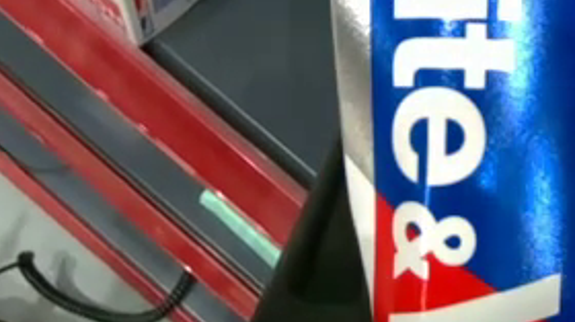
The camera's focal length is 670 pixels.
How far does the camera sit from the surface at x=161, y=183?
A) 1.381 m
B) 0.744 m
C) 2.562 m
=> B)
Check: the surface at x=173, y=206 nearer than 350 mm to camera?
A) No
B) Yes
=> A)
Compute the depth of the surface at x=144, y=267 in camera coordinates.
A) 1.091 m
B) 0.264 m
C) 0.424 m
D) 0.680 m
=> A)
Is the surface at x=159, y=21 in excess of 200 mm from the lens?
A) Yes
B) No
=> A)
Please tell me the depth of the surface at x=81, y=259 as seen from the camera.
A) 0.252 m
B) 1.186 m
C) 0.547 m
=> B)
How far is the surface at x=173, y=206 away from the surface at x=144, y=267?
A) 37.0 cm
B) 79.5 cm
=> A)
